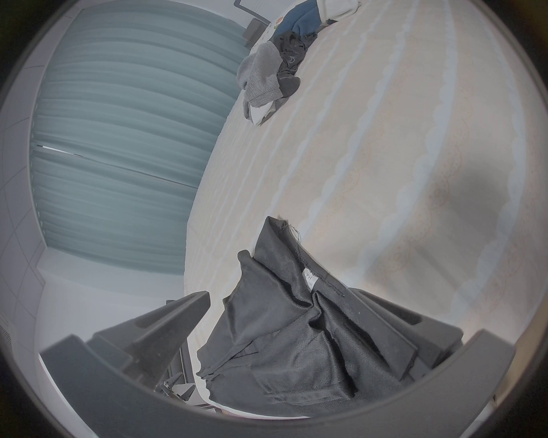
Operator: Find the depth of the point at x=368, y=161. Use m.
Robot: 0.120 m
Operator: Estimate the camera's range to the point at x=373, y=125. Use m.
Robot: 0.117 m
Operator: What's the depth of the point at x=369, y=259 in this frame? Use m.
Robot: 0.105 m
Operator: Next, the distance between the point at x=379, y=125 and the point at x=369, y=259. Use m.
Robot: 0.129 m
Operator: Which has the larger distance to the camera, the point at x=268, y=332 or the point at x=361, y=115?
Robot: the point at x=268, y=332
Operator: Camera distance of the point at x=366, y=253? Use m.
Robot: 0.108 m
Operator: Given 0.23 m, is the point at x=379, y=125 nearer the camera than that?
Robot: yep
